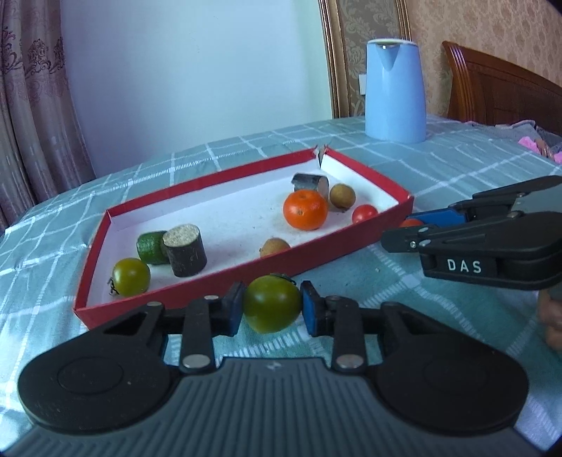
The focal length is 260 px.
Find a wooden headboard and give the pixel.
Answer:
(502,91)

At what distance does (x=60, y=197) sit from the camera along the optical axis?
0.52 meters

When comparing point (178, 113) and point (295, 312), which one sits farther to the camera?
point (178, 113)

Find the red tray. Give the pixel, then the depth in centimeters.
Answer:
(211, 281), 17.4 centimeters

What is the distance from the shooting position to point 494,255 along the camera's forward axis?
0.09 metres

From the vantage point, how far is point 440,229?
12.8 cm

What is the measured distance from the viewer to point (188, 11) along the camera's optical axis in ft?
2.65

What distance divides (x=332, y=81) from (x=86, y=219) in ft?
3.20

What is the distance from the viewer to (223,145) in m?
0.61

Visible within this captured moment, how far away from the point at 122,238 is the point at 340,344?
30.2cm

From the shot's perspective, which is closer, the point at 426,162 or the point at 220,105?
the point at 426,162

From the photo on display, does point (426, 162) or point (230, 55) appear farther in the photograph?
point (230, 55)

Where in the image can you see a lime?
[131,277]

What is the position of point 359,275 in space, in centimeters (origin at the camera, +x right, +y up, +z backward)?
(6.9, -4.2, -20.0)

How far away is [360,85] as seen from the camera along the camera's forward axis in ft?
3.14

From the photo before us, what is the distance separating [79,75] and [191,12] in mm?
623

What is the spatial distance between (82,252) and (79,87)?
1.17 m

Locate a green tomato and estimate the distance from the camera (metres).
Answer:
(271, 303), 0.132 metres

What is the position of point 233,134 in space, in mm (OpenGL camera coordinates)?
(-183, 401, -1130)

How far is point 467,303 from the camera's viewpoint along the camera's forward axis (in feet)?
0.48

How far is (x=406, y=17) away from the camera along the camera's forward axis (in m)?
0.77
